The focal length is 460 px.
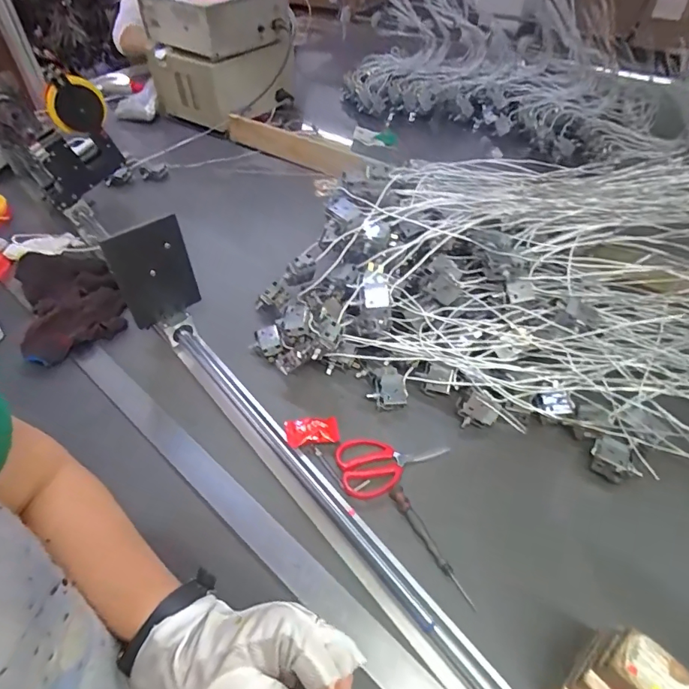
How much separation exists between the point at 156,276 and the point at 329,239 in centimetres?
24.6

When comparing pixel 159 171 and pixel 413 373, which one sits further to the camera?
pixel 159 171

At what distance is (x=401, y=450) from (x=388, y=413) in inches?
2.33

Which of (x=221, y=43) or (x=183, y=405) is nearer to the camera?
(x=183, y=405)

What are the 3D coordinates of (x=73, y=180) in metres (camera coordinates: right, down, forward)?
(-0.509, -0.308, 0.860)

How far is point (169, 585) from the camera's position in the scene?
1.079ft

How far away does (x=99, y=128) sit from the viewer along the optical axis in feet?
2.79

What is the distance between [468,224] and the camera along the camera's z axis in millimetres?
673

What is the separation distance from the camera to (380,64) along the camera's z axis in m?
1.46

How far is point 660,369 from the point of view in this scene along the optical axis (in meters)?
0.62

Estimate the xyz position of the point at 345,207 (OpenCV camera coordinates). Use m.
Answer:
(0.002, -0.195, 0.650)

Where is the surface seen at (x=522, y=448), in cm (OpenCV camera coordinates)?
(22.7, 13.3, 58.4)

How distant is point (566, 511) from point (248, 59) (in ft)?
4.05

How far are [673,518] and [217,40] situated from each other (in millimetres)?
1321

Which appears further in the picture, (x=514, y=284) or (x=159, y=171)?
(x=159, y=171)

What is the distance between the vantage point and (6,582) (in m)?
0.22

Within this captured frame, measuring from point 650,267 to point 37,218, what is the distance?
125.9 centimetres

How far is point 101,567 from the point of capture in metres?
0.32

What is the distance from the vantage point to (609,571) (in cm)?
49.5

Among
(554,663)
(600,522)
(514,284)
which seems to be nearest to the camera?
(554,663)

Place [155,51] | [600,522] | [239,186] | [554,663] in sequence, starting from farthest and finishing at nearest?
1. [155,51]
2. [239,186]
3. [600,522]
4. [554,663]

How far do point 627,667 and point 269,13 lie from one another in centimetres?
139.8

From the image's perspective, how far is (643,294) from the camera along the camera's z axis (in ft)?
2.16
